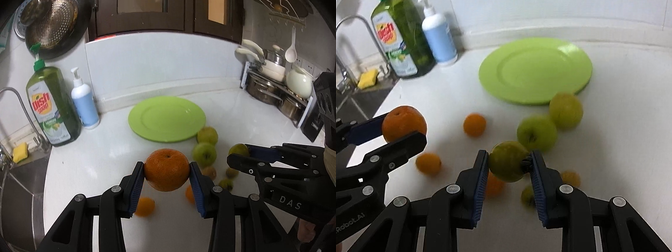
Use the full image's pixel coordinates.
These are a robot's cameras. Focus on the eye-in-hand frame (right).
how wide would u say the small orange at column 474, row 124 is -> 3.4 cm
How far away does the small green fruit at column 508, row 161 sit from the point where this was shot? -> 11.0 cm
